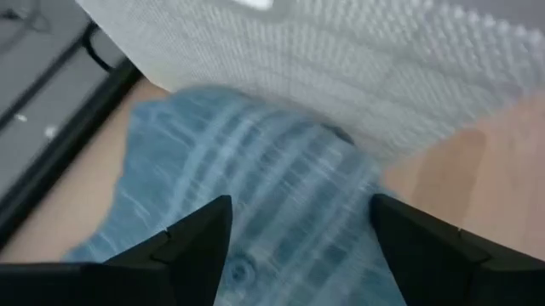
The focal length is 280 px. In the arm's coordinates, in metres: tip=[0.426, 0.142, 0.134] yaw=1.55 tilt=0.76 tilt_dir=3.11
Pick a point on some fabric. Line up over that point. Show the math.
Fabric: at (216, 144)
Where the gripper would land: (300, 203)
Error right in the picture ≈ -0.037 m
Error up in the picture ≈ 0.029 m
Picture right, in the arm's axes = (cos(yaw), sin(yaw)) = (cos(1.55), sin(1.55)) = (0.021, 1.000)
Picture up, in the arm's axes = (-sin(yaw), cos(yaw)) = (-1.000, 0.021)
Move = error right * picture right + error up * picture up = -0.037 * (0.021, 1.000) + 0.029 * (-1.000, 0.021) = (-0.030, -0.036) m
Target = tip + move = (0.426, 0.142) + (-0.030, -0.036) = (0.396, 0.106) m
Distance to move = sqrt((-0.030)^2 + (-0.036)^2) = 0.047 m
Lined up to begin with (within 0.02 m)? 0.047 >= 0.02, so no
